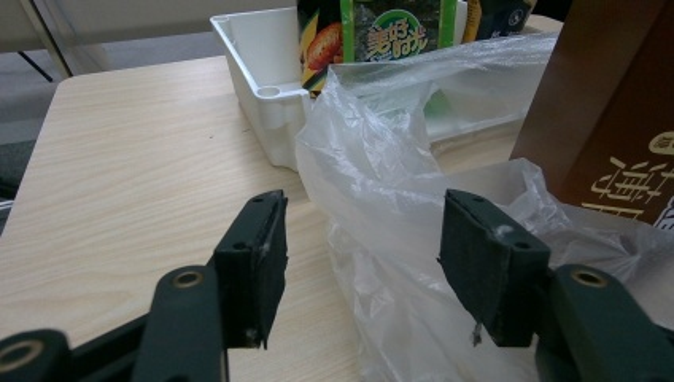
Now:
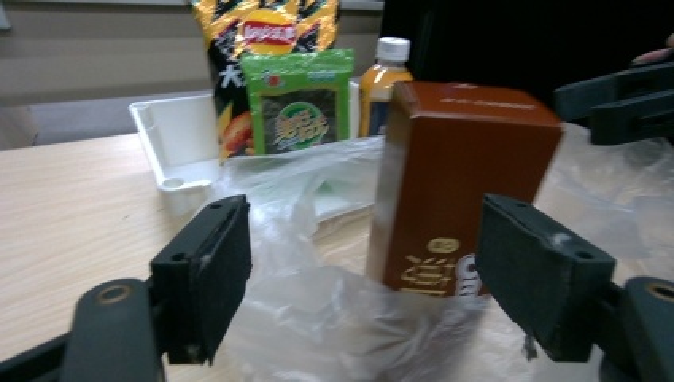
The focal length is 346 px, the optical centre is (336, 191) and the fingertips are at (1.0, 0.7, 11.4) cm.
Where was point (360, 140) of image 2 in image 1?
[492, 42]
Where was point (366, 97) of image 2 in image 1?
[476, 3]
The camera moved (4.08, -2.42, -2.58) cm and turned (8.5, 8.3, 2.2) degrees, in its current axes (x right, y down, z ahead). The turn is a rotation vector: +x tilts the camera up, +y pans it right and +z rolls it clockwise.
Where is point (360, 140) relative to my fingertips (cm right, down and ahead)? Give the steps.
Match in image 1: (492, 42)
Lens distortion: small
With the camera's turn undone = (492, 42) rotated by (-8.5, -8.3, -2.2) degrees = (425, 101)
Parallax in x = 425 - 360 = 65 px
Pixels from centre = 425 - 336 = 89 px
Depth = (focal length * move right - pixels from centre * move ahead) / parallax = (346 * 4.08 - 89 * (-2.58)) / 65 = (1411.68 - (-229.62)) / 65 = 1641.3 / 65 = 25.3 cm
Right of the camera = (x - centre x) * depth / focal length = (360 - 336) * 25.3 / 346 = 1.8 cm
Down from the camera = (y - centre y) * depth / focal length = (140 - 191) * 25.3 / 346 = -3.7 cm
From the fingertips = (right, down, depth) - fingertips = (1.8, -3.7, 25.3) - (1.0, 0.7, 11.4) = (0.8, -4.4, 13.9) cm
Between the fingers? no
